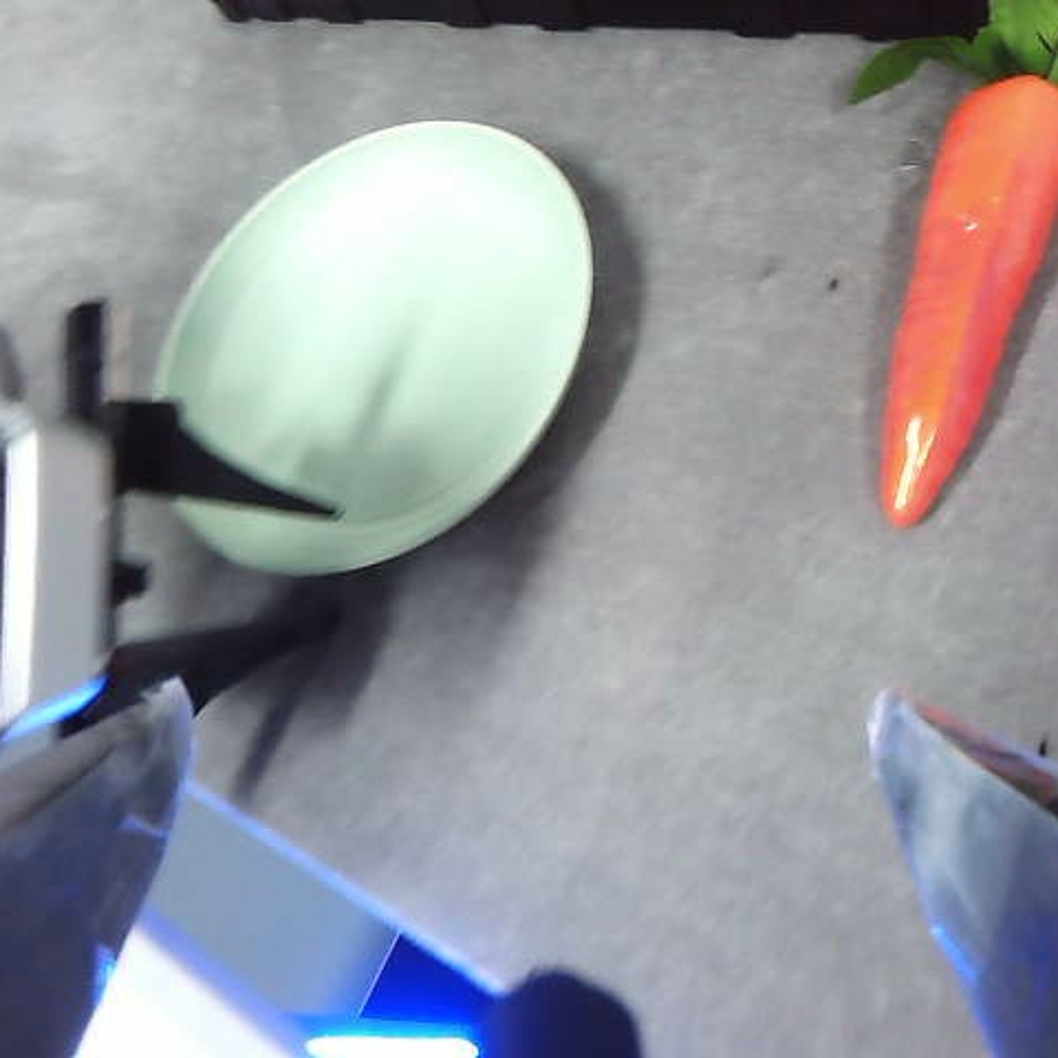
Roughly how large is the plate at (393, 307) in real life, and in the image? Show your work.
Actual span ≈ 20.4 cm
Opposite edges: (193, 530), (557, 167)
Span in the image = sqrt((557 - 193)^2 + (530 - 167)^2) = 514 px
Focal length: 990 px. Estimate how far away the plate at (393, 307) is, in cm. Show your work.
Depth = focal length * actual span / span in the image = 990 * 20.4 / 514 = 39.3 cm
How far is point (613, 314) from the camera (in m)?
0.38
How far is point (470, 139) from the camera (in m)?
0.41
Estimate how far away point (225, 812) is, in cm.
37.1
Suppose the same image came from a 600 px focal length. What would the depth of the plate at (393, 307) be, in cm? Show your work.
Depth = focal length * actual span / span in the image = 600 * 20.4 / 514 = 23.8 cm
